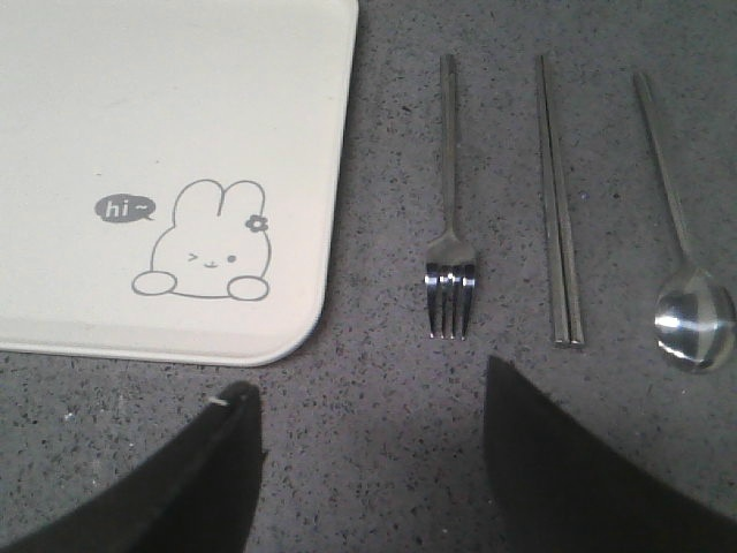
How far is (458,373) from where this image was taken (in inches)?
10.21

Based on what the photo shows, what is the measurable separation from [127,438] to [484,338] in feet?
0.55

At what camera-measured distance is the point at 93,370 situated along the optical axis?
0.869 feet

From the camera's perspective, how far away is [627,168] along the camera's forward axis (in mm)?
311

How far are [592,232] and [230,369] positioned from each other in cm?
19.3

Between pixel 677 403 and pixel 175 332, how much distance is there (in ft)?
0.75

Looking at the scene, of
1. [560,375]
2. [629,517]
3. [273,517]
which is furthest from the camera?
[560,375]

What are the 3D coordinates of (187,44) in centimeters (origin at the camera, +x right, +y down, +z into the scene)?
(-11.3, -13.8, 36.1)

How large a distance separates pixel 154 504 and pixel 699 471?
0.789 ft

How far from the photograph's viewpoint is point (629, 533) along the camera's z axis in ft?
0.20

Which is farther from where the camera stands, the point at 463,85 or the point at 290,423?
the point at 463,85

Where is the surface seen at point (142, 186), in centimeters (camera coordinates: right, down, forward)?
(-12.2, -4.2, 31.1)

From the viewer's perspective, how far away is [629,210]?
0.30 meters

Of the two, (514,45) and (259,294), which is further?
(514,45)

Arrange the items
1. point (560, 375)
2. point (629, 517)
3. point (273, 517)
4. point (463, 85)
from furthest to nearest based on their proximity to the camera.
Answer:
point (463, 85) → point (560, 375) → point (273, 517) → point (629, 517)

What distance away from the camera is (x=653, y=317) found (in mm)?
270

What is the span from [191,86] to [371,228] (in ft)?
0.48

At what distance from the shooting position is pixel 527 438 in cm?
9.1

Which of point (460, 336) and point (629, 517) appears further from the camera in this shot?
point (460, 336)

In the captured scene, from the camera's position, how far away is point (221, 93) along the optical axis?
34.1 cm

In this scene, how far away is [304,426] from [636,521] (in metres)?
0.20

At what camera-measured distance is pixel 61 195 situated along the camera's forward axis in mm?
309

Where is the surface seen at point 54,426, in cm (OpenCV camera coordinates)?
(-13.7, 7.2, 25.3)
